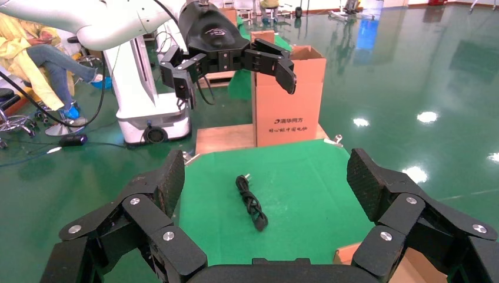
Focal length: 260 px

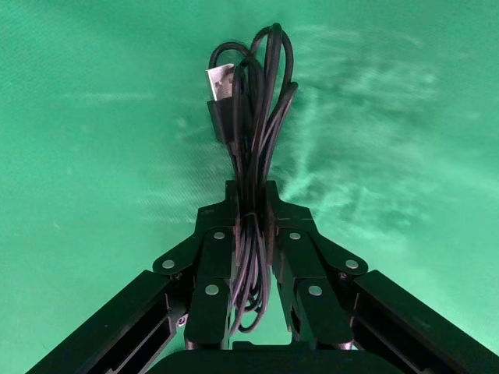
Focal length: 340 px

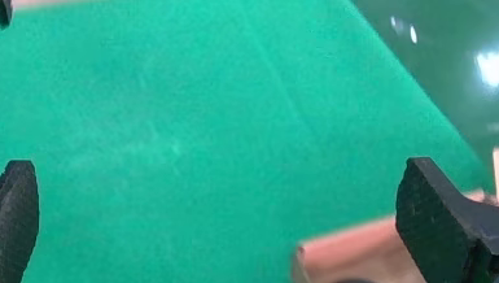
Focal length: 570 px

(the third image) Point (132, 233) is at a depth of 0.51 metres.
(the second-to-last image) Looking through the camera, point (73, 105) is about 0.15 metres away.
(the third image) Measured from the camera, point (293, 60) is 0.70 metres away.
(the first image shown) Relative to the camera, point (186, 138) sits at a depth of 2.23 metres.
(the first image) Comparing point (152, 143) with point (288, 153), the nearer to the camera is point (288, 153).
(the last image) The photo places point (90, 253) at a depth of 0.50 metres.
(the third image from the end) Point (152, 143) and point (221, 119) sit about 0.64 metres from each other.
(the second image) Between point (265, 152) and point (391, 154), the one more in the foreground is point (265, 152).
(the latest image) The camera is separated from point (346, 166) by 0.59 metres.
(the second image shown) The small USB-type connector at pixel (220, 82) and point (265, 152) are 0.04 metres apart.
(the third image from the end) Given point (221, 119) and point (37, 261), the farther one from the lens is point (221, 119).
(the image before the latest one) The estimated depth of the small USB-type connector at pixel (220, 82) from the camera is 0.15 metres.
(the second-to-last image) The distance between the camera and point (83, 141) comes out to 0.16 metres.
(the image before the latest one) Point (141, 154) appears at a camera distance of 0.16 metres.
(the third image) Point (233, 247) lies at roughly 0.51 metres from the camera.
